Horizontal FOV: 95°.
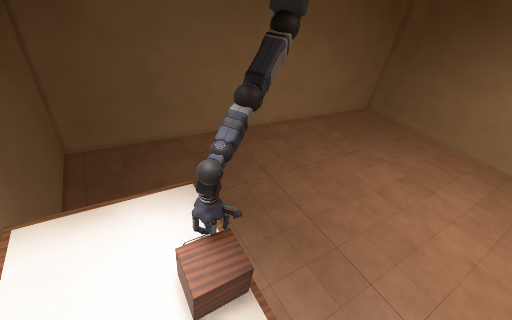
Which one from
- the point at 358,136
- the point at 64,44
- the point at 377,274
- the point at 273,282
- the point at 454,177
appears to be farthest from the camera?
the point at 358,136

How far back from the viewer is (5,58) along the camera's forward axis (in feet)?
4.582

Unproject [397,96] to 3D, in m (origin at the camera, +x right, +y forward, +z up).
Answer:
(2.475, 4.140, 1.111)

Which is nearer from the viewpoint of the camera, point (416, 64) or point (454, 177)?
point (454, 177)

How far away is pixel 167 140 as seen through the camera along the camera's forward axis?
277.7cm

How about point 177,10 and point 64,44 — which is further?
point 177,10

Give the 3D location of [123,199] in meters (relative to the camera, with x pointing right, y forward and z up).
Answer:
(-0.566, 1.011, -0.169)

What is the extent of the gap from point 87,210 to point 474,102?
450.7cm

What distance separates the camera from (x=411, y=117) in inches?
158.17

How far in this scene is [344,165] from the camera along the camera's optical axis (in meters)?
2.864

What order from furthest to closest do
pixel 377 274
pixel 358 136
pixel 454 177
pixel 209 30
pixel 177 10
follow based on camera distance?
pixel 358 136
pixel 454 177
pixel 209 30
pixel 177 10
pixel 377 274

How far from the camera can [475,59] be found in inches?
125.83

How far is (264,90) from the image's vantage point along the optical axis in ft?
2.483

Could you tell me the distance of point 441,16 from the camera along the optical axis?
11.180 ft

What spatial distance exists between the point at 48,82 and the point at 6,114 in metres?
0.945

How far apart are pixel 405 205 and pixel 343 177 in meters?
0.651

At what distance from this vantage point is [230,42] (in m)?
2.563

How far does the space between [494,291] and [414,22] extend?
375.3cm

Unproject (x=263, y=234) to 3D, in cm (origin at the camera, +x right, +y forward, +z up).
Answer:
(5.9, 187.7, -59.1)

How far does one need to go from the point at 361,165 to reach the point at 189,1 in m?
2.550

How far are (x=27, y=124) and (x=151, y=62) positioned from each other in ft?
3.746

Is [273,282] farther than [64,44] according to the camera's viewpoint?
No

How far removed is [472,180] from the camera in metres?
2.991
